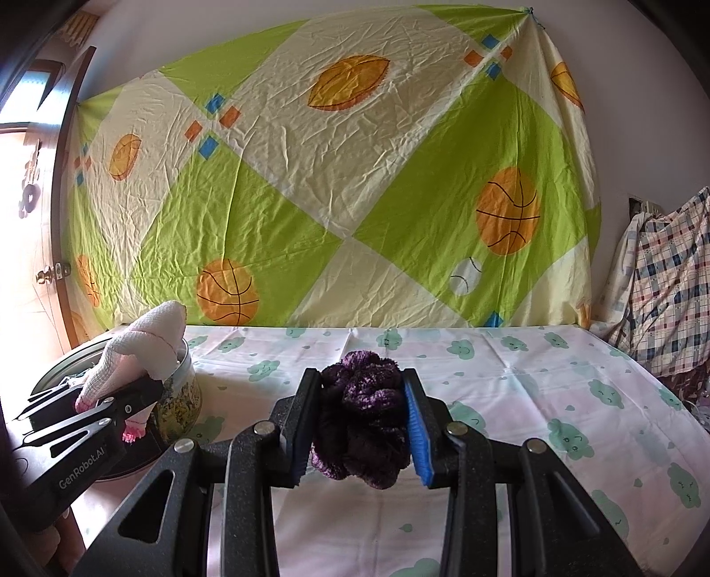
Which is farther away in this picture, the spot at pixel (322, 306) or the spot at pixel (177, 430)? Tell me briefly.

The spot at pixel (322, 306).

Between the spot at pixel (297, 78) and the spot at pixel (145, 203), how much farther out is the latter? Round it. Tell me briefly.

8 cm more distance.

Is the spot at pixel (288, 475) or the spot at pixel (373, 509) the nearer one? Answer in a sentence.

I'd say the spot at pixel (288, 475).

depth from camera for the spot at pixel (376, 273)
Round it. Answer in a sentence.

I'd estimate 48 cm.

Checking: how far is the spot at pixel (376, 273) from the spot at pixel (322, 306)? Round it. Answer in a sentence.

That's roughly 12 cm.

